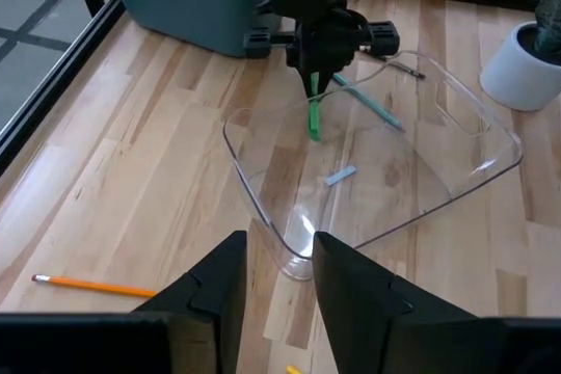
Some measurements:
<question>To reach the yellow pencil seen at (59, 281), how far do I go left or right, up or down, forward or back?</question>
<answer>left by 217 millimetres, down by 155 millimetres and forward by 201 millimetres</answer>
